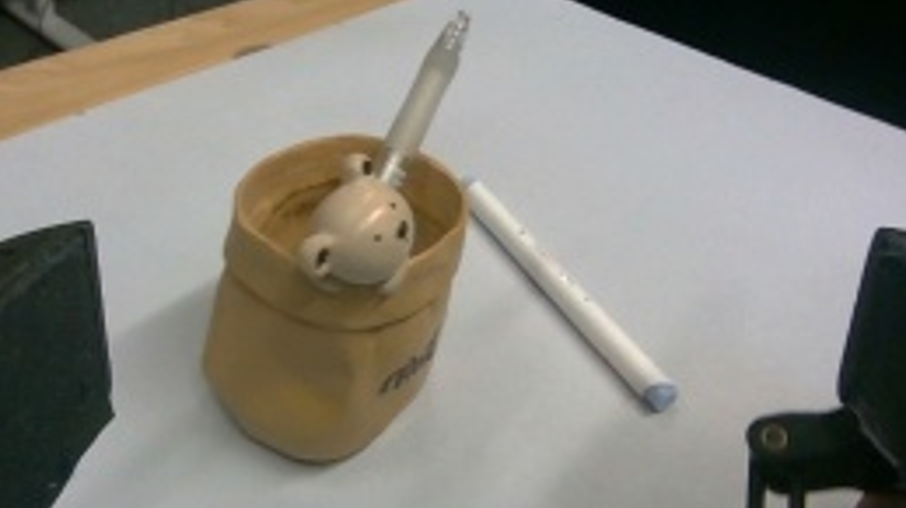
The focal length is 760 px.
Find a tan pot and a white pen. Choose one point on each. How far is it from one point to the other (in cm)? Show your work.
Tan pot: at (316, 362), depth: about 22.1 cm
White pen: at (631, 362), depth: about 29.1 cm
Offset across the image: about 11.3 cm
Depth offset = 29.1 - 22.1 = 7.0 cm
Total distance = sqrt(offset across the image^2 + depth offset^2) = sqrt(11.3^2 + 7.0^2) = 13.3 cm
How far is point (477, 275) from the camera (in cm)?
33.5
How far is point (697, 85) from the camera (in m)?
0.529
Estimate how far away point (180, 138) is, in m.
0.385
